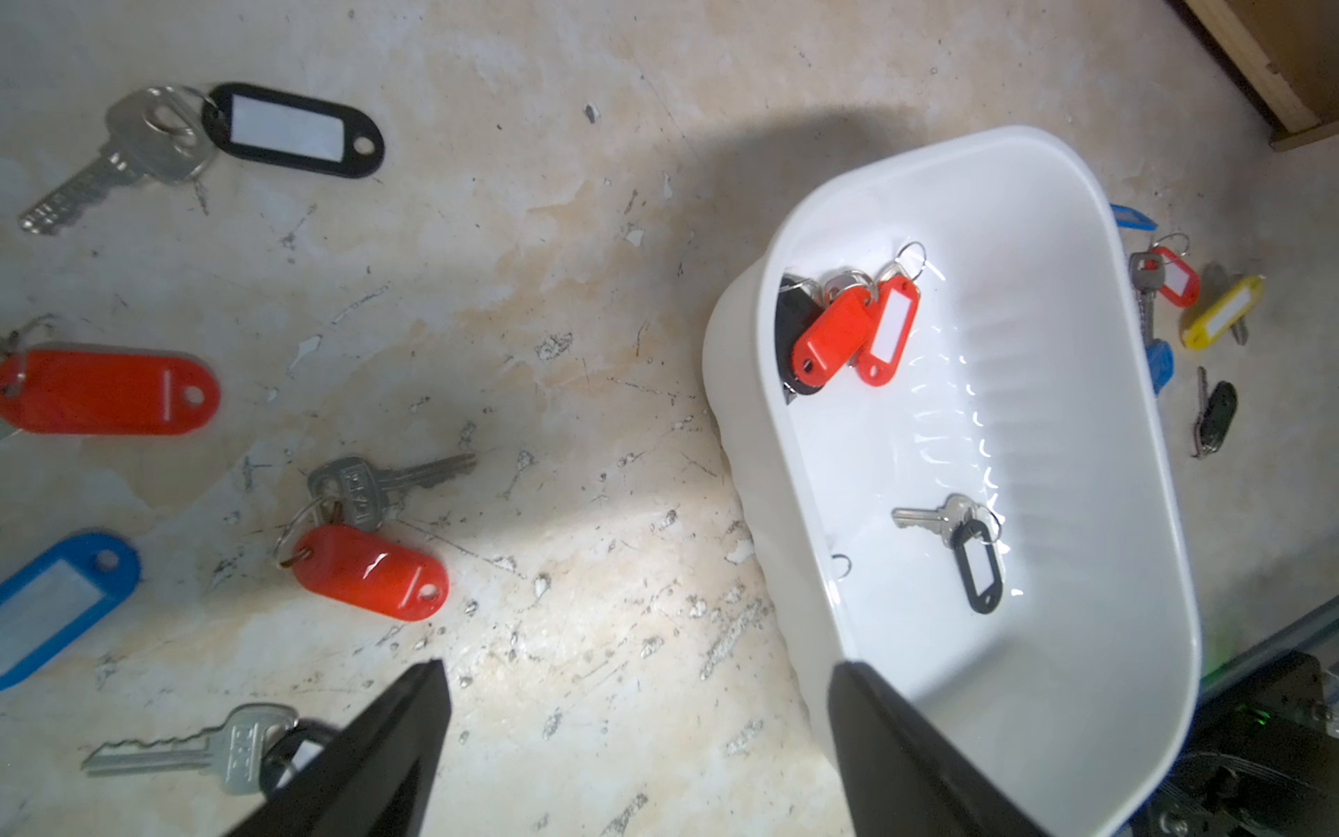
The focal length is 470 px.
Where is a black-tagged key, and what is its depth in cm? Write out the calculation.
Pixel: (267, 126)
Edge pixels: (285, 166), (301, 95)
Size in pixels = √((301 - 285)² + (166 - 95)²) = 73 px
Real size ≈ 2.3 cm
Depth = focal length × real size / size in pixels = 470 × 2.3 / 73 = 14.8 cm
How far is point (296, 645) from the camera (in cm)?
15.1
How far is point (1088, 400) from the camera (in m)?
0.187
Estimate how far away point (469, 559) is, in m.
0.167
